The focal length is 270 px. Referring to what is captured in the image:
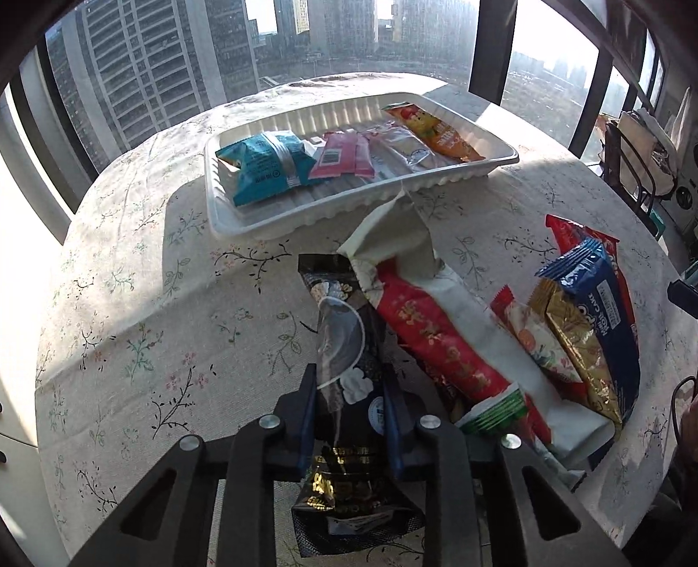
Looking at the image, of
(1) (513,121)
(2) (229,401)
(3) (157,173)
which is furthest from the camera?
(1) (513,121)

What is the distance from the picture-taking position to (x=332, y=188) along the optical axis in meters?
0.21

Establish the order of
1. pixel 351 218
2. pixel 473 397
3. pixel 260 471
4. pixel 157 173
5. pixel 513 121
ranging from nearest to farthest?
pixel 260 471 < pixel 473 397 < pixel 351 218 < pixel 157 173 < pixel 513 121

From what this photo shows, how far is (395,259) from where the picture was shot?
0.370 ft

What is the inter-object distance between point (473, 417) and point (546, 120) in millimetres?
1290

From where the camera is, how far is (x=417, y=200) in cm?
20.3

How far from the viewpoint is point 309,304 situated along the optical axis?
15.3 centimetres

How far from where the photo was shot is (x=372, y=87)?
409 millimetres

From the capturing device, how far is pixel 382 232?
0.11 meters

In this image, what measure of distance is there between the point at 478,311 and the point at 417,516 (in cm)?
8.7

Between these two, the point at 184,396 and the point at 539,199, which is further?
the point at 539,199

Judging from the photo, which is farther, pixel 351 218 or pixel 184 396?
pixel 351 218

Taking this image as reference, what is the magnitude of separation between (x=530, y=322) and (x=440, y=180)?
0.473ft

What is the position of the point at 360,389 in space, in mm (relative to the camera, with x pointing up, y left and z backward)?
(-39, -4, -94)

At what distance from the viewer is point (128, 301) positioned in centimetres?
16.1

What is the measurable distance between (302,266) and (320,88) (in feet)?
1.52

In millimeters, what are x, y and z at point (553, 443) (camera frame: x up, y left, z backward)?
(-62, -82, -70)

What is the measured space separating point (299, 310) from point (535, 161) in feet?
1.10

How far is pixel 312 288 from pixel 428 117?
9.29 inches

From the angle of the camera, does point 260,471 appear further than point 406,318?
No

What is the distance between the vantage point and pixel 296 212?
0.16 metres

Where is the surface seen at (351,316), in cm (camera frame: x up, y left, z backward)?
(-1.4, -0.1, -11.1)

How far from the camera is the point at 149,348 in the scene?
0.14 metres
